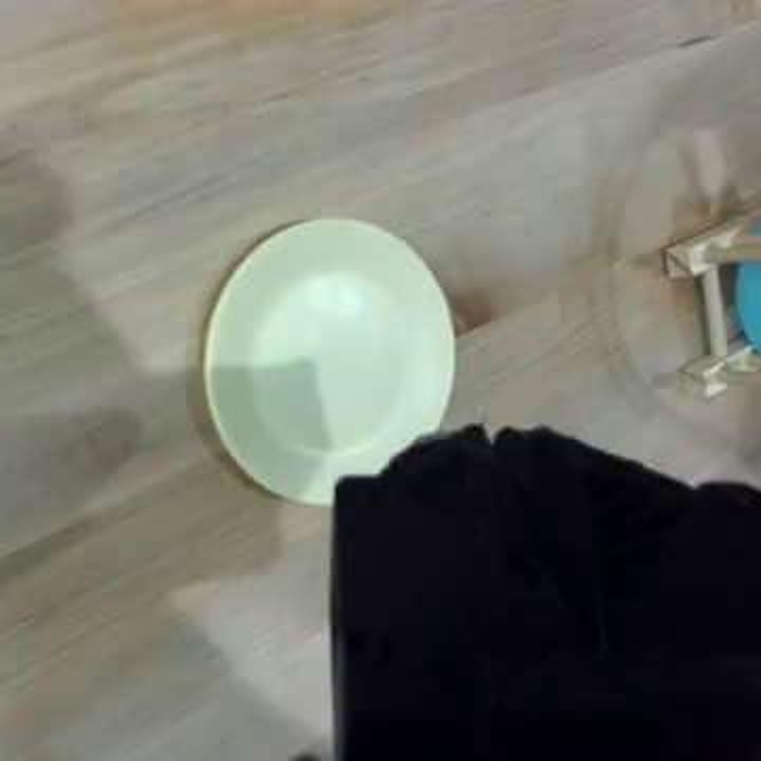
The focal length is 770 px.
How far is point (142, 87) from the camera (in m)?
0.271
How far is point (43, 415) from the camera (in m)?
0.264
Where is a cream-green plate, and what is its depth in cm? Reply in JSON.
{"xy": [328, 351], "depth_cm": 31.2}
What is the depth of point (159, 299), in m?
0.280
